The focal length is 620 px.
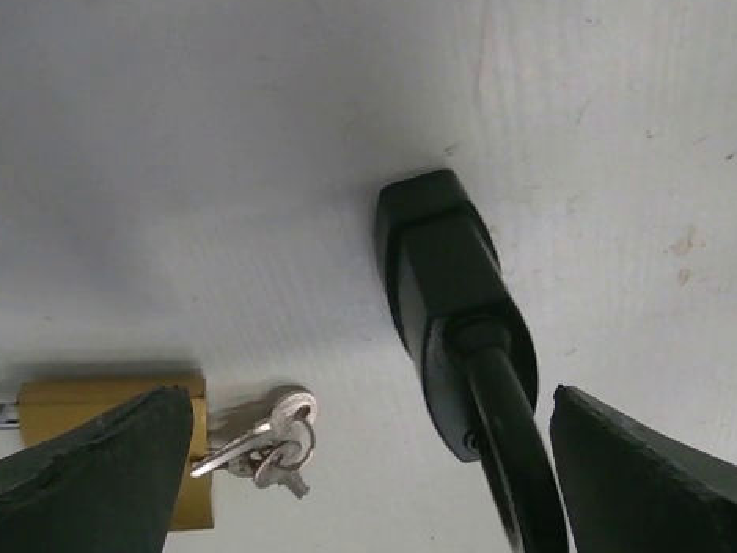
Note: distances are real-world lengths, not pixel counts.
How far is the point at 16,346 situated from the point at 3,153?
0.190ft

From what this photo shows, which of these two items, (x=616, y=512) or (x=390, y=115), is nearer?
(x=616, y=512)

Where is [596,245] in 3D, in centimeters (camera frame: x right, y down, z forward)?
(6.5, -0.9, 17.6)

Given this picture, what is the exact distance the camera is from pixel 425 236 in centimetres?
13.5

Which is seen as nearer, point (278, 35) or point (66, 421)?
point (278, 35)

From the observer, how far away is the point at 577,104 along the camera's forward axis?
0.484 ft

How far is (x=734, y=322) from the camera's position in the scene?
0.207 metres

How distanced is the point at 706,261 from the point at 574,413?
0.090m

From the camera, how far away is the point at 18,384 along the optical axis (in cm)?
17.2

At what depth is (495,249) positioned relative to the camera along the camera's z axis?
0.527 ft

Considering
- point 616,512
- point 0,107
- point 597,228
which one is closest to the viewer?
point 616,512

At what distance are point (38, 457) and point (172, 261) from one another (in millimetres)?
71

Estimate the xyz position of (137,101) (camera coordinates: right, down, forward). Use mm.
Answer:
(-48, -36, 130)

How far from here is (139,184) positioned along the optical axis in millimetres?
142

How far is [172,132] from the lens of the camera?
0.445 ft

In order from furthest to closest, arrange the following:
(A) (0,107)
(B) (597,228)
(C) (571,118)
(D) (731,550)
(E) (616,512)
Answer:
(B) (597,228) > (C) (571,118) > (A) (0,107) > (E) (616,512) > (D) (731,550)

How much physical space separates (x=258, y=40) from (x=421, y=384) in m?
0.078

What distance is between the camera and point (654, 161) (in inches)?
6.33

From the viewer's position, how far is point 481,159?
153 mm

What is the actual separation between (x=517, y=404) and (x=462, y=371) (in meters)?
0.013

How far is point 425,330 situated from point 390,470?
0.122 metres

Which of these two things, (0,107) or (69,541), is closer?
(69,541)

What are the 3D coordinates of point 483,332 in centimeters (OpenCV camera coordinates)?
(2.2, 1.1, 11.6)
